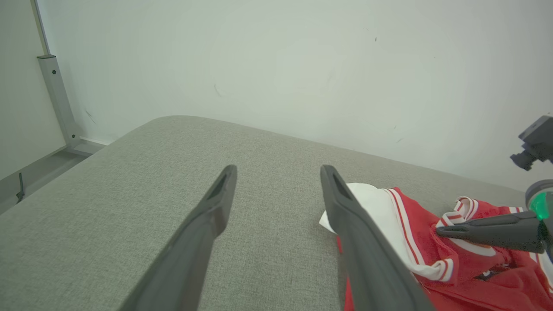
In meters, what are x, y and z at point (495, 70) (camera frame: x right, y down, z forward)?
(0.555, -0.197, 0.497)

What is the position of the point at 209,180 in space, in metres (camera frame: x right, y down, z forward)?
(-0.088, 0.043, 0.286)

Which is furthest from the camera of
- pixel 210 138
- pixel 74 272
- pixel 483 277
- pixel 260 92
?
pixel 260 92

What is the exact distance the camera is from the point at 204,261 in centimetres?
7.0

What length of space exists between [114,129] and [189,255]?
84.0cm

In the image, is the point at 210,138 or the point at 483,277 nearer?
the point at 483,277

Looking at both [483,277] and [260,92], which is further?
[260,92]

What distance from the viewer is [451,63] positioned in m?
0.505

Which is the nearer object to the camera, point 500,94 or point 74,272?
point 74,272

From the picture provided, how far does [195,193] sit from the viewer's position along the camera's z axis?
10.37 inches

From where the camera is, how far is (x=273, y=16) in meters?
0.505

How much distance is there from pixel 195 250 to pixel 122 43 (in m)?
0.721

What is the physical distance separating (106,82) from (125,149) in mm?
453

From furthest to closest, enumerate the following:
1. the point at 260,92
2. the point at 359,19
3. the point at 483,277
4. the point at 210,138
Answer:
the point at 260,92
the point at 359,19
the point at 210,138
the point at 483,277

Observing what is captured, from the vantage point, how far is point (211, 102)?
62.5 cm

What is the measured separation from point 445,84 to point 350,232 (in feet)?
2.138

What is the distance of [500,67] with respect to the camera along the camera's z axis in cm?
49.3

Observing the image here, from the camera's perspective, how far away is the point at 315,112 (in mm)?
603

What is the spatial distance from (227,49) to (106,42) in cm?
35.1

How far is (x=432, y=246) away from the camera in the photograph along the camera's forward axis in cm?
21.8

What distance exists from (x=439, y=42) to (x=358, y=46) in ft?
0.622

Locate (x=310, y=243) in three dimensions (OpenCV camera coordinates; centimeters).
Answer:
(4.0, 10.3, 22.8)

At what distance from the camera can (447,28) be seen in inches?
18.62
